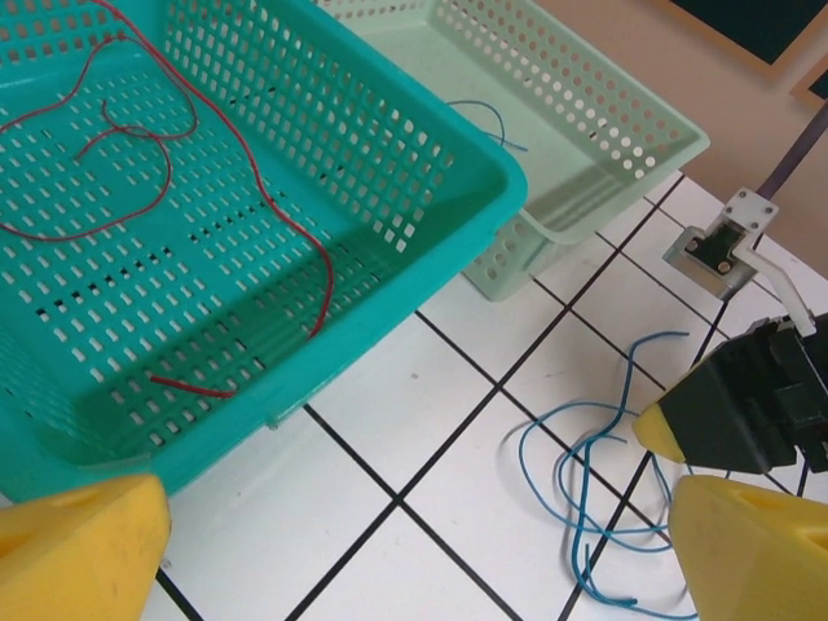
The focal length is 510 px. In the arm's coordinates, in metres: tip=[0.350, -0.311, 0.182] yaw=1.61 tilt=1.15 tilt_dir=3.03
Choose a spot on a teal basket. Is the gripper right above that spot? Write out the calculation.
Teal basket: at (492, 168)
Spot straight below the gripper: (298, 620)
Offset right in the picture ≈ 0.064 m
Offset up in the picture ≈ 0.206 m
Picture right, in the arm's axes = (cos(yaw), sin(yaw)) = (cos(1.61), sin(1.61)) = (-0.039, 0.999)
Picture up, in the arm's axes = (-sin(yaw), cos(yaw)) = (-0.999, -0.039)
Move = offset right × picture right + offset up × picture up = 0.064 × (-0.039, 0.999) + 0.206 × (-0.999, -0.039) = (-0.208, 0.056) m
New position = tip + move = (0.350, -0.311) + (-0.208, 0.056) = (0.142, -0.255) m
Distance to move = √((-0.208)² + 0.056²) = 0.215 m
Lined up (within 0.02 m)? 0.215 ≥ 0.02, so no
